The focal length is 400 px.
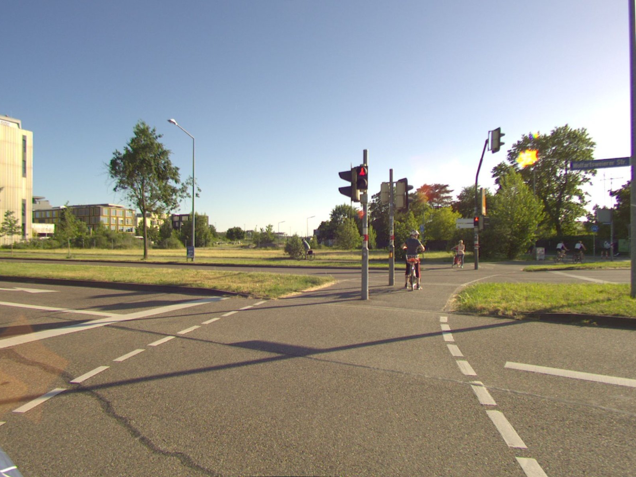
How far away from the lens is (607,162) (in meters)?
8.94

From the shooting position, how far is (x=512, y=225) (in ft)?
112

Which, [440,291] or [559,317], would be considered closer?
[559,317]

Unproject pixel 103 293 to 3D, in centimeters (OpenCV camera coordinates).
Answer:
(-617, 153, 1099)

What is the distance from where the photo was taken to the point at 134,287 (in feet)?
36.9

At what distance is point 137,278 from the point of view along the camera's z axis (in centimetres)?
1340

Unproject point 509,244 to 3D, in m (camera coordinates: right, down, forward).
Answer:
(15.58, 0.47, 33.65)

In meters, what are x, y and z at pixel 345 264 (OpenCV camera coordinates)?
(1.92, 1.78, 28.45)

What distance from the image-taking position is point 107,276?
13933 millimetres

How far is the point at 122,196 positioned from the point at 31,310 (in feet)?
88.9

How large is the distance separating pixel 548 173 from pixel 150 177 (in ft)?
188

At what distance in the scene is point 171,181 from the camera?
33847mm

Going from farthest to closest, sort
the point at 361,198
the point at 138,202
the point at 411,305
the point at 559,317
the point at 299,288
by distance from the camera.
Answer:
the point at 138,202 → the point at 299,288 → the point at 361,198 → the point at 411,305 → the point at 559,317

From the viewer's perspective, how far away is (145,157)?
2974 centimetres

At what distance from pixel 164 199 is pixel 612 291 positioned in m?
28.6

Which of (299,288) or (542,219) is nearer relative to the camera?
(299,288)

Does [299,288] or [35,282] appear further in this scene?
[35,282]

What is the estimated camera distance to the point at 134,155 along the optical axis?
2931cm

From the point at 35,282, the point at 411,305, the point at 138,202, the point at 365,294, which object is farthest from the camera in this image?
the point at 138,202

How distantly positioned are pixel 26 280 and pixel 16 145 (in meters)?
81.8

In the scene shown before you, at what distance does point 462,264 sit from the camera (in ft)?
82.8

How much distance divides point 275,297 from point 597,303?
657 cm

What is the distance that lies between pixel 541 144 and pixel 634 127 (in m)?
63.3
